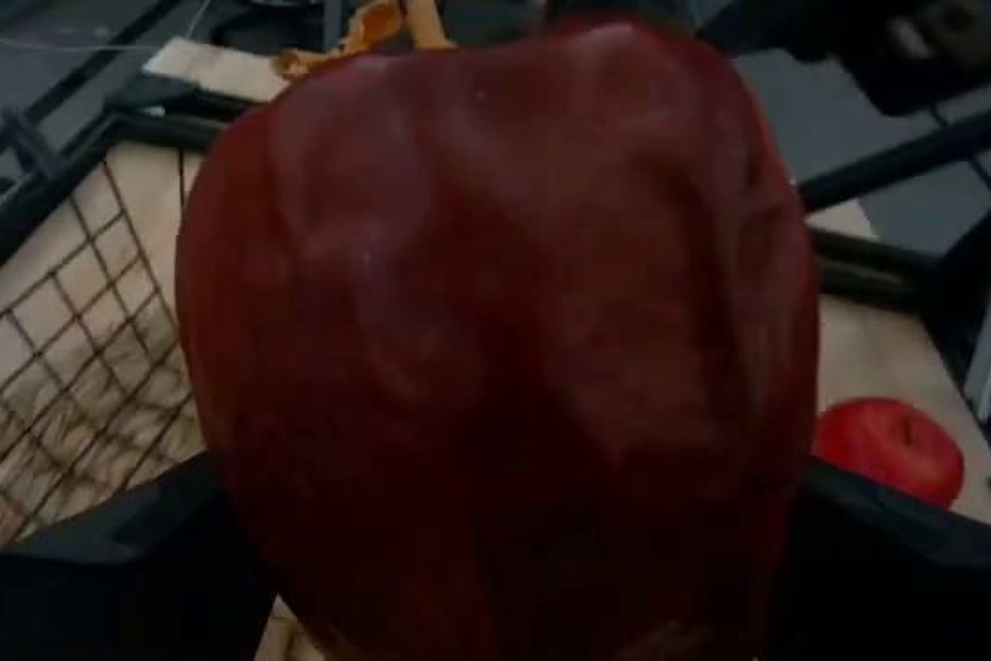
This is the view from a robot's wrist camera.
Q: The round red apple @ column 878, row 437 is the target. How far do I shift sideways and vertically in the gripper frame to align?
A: Right by 0.238 meters, then down by 0.116 meters.
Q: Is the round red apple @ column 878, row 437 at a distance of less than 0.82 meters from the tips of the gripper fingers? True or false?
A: True.
